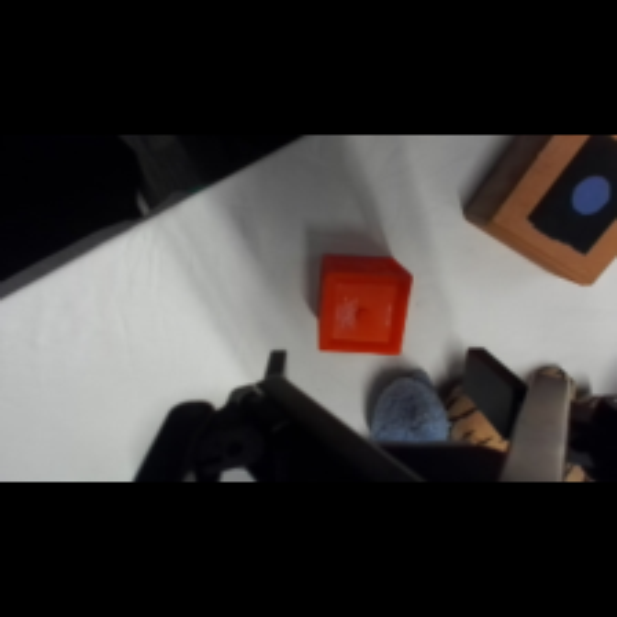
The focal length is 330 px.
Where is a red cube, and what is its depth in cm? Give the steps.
Location: (364, 304)
Edge pixels: (321, 302), (406, 307)
Size in pixels = sqrt((406 - 321)^2 + (307 - 302)^2) = 85 px
Actual size: about 5.5 cm
Depth = focal length * actual size / size in pixels = 330 * 5.5 / 85 = 21.4 cm
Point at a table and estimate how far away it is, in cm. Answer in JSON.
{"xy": [166, 331], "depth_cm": 27.7}
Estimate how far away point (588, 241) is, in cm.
21.3
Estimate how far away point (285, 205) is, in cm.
24.3
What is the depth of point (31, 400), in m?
0.30
